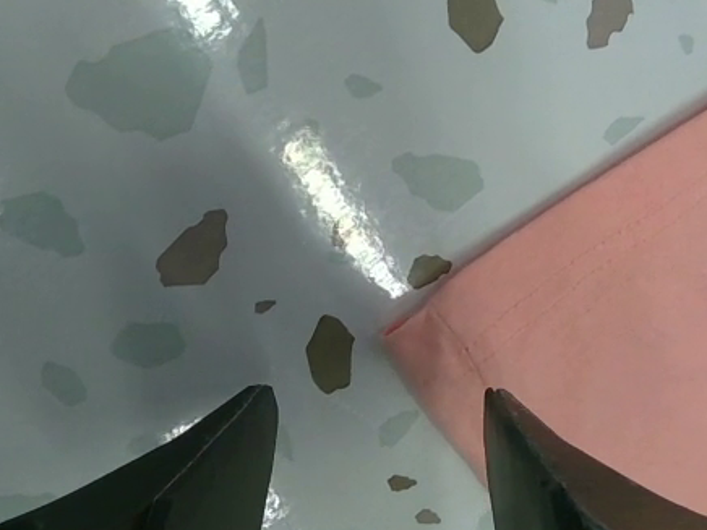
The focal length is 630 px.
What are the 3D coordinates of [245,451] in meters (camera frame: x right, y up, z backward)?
(-0.020, -0.035, -0.120)

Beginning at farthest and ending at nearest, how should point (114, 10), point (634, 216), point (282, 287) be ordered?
point (634, 216), point (282, 287), point (114, 10)

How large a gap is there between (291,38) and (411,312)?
0.07m

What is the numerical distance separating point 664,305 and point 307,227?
116 millimetres

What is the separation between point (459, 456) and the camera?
18.2 cm

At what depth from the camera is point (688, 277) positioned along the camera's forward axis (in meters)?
0.19

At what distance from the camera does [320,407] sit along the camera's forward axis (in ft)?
0.54

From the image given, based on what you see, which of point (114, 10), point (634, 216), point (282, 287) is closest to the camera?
point (114, 10)

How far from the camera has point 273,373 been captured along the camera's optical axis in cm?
15.9

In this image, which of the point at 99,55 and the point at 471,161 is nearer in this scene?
the point at 99,55

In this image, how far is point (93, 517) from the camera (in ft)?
0.26

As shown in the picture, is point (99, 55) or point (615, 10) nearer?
point (99, 55)

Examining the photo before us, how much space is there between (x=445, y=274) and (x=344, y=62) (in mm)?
59

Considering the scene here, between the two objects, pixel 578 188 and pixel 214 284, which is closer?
pixel 214 284

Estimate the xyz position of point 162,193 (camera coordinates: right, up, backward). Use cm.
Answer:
(-4.1, 1.5, -14.2)

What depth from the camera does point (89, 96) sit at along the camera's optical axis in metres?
0.13

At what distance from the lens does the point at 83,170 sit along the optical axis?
0.14 metres

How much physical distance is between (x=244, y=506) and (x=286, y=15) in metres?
0.10

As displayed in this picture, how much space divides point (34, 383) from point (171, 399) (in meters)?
0.03

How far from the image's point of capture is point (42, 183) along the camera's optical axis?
0.14 metres

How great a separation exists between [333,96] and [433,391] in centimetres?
8.1

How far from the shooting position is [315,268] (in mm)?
156

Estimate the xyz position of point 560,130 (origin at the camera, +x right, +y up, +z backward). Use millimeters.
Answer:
(55, 36, -166)
